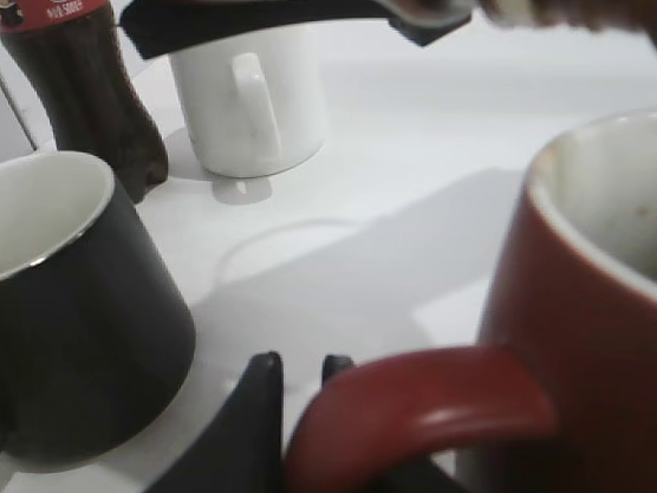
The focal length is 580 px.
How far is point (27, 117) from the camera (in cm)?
44.0
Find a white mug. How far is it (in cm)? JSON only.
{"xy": [248, 89], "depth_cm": 30.4}
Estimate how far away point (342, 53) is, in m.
0.484
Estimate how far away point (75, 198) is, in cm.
23.0
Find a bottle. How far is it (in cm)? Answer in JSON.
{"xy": [54, 23], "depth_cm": 29.2}
